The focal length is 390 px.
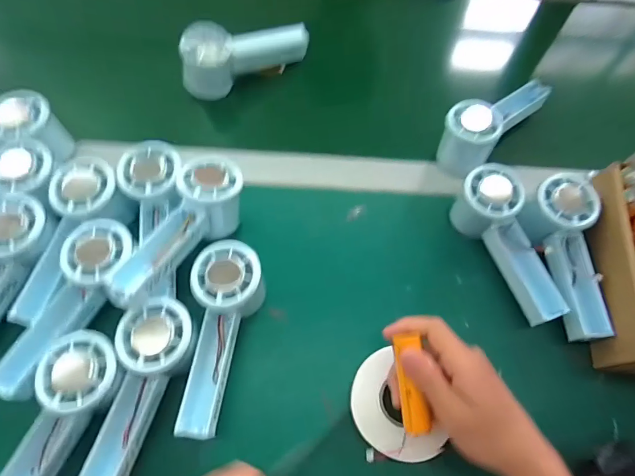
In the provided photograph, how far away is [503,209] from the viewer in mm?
357

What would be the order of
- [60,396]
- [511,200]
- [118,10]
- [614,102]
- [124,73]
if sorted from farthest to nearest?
[124,73], [118,10], [614,102], [511,200], [60,396]

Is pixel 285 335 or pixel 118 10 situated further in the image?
pixel 118 10

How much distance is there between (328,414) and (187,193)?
0.23 meters

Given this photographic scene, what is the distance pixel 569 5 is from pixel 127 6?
0.96 meters

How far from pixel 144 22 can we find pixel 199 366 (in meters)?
1.01

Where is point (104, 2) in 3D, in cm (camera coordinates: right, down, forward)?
(-50.9, -56.5, 97.4)

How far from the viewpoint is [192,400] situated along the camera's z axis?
33.1cm

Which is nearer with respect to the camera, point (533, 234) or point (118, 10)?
point (533, 234)

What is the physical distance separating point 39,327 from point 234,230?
0.590 feet

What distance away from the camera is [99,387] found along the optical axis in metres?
0.30

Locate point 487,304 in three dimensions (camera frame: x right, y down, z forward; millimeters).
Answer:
(165, 65, 373)

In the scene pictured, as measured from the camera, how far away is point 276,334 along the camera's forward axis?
36.9cm

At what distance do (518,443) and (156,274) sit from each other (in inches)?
11.71

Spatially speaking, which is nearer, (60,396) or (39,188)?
(60,396)

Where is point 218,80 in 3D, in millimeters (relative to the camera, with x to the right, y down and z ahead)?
(-117, -189, 480)

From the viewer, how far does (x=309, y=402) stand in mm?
351

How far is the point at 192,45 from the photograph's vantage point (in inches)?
17.25

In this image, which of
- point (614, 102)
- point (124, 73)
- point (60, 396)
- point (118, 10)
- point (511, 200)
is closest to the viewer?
point (60, 396)

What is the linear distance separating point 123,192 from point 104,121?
3.264 ft

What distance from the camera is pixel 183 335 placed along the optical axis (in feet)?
1.04

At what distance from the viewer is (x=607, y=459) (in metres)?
0.26

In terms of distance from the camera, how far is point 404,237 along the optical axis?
0.40 metres
